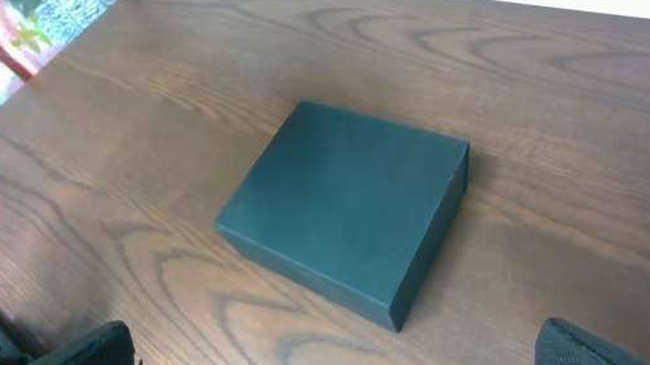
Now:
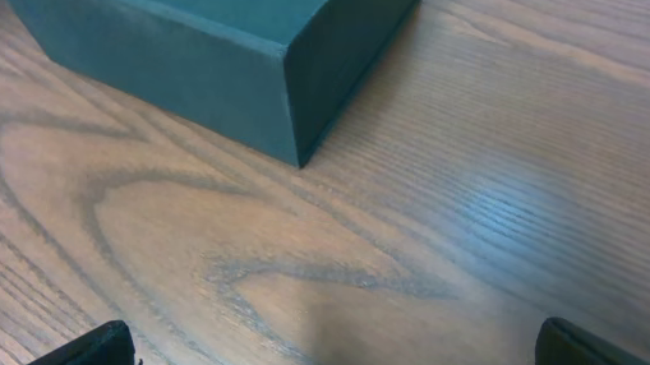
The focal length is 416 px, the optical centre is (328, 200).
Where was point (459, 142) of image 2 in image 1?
[493, 311]
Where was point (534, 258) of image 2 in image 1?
out of view
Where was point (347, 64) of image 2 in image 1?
[420, 272]
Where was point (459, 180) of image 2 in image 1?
[493, 340]
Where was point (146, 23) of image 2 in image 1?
[313, 276]
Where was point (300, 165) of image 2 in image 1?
[397, 331]
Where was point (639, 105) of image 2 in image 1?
[616, 278]
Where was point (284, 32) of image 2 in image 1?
[387, 295]
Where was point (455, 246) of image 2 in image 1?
out of view
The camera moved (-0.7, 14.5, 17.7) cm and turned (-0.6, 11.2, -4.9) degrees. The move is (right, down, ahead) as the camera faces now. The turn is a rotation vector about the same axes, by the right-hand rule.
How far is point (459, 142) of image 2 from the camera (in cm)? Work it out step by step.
Match in image 1: (493, 311)
Lens distortion: small
Corrected for the turn = (493, 311) rotated by (0.6, -11.2, 4.9) degrees = (395, 310)
Disparity in y = 310 − 142 = 168 px
Pixels from centre = 310 − 200 = 110 px
Depth = (focal length × move down − pixels from centre × move ahead) / disparity = (416 × 14.5 − 110 × 17.7) / 168 = (6032 − 1947) / 168 = 4085 / 168 = 24.3 cm
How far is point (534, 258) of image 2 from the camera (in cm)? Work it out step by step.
Match in image 1: out of view, so can't triangulate
Depth by eye ≈ 20.1 cm
